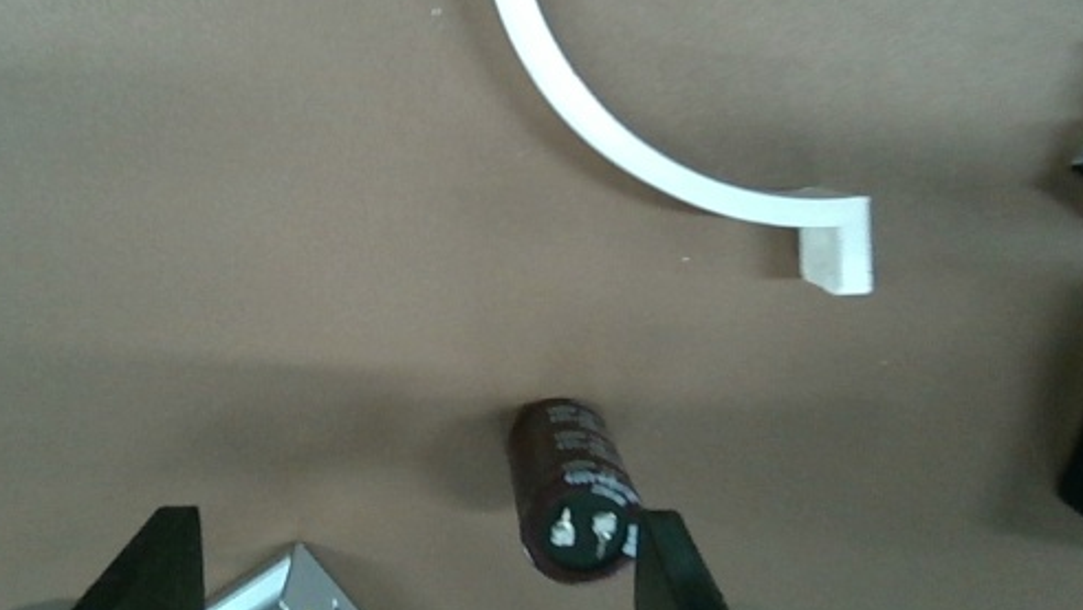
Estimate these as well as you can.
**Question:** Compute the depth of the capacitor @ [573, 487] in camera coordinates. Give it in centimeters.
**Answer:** 19.7 cm or so.

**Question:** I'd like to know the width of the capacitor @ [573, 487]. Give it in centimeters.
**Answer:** Around 2.7 cm across.

